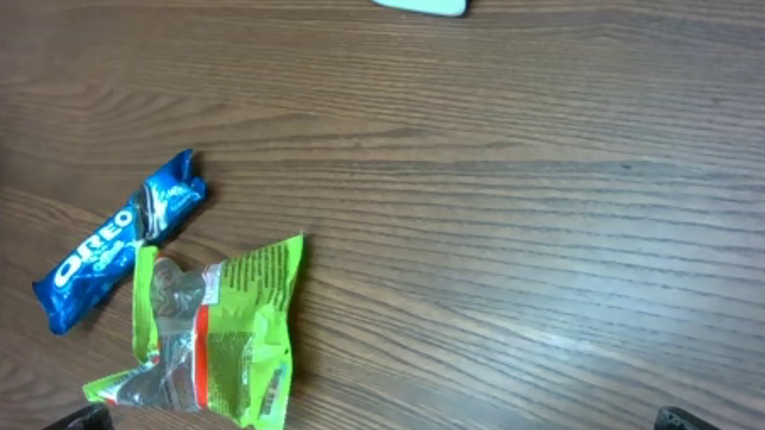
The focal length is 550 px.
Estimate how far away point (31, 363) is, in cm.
51.7
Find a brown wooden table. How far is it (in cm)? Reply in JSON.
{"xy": [605, 220], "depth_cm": 34.8}
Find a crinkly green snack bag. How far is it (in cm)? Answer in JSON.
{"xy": [219, 330], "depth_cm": 37.7}
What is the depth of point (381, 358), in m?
0.387
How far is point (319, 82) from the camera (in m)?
0.453
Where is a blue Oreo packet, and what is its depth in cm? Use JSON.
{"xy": [115, 246], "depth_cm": 46.3}
